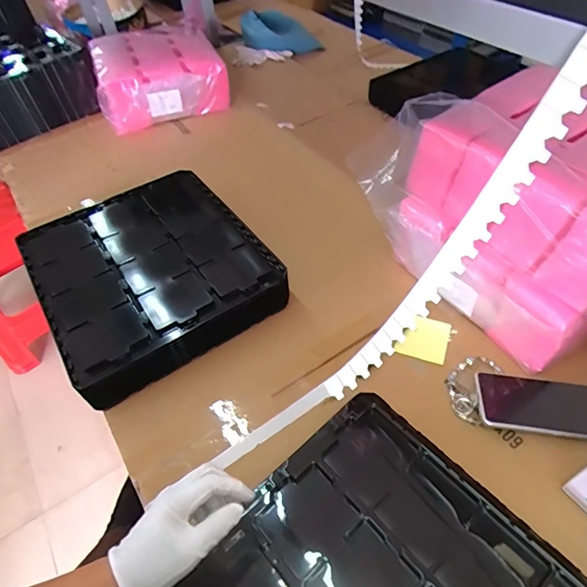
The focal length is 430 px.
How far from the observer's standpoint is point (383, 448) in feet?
1.739

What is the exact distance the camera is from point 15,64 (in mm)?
993

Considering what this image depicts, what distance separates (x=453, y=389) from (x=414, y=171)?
1.079 ft

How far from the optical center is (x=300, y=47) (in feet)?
4.632

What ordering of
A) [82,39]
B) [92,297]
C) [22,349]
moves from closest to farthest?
1. [92,297]
2. [82,39]
3. [22,349]

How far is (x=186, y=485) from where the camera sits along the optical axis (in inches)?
16.12

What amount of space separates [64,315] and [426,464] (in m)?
0.554

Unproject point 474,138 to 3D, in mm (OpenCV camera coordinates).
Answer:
(237, -203, 565)

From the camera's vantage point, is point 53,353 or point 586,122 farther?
point 53,353

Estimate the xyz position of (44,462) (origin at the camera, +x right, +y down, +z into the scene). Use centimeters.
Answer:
(-75.2, 51.2, 130.1)

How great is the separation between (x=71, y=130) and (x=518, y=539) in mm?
1172

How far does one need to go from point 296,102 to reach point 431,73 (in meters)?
0.400

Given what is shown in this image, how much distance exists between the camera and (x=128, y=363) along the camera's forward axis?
0.587m

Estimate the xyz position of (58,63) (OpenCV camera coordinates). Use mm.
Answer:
(-548, -536, 1003)

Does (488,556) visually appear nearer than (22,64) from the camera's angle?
Yes

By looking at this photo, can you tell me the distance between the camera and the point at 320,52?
1414mm

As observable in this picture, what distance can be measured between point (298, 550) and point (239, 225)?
1.642ft

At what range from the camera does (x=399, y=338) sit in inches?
18.62

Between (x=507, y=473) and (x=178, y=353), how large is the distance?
47.0 centimetres

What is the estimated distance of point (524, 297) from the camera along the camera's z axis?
574 mm

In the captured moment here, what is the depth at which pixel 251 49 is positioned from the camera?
1316 millimetres

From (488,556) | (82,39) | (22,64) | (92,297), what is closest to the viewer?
(488,556)

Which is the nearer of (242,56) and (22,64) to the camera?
(22,64)
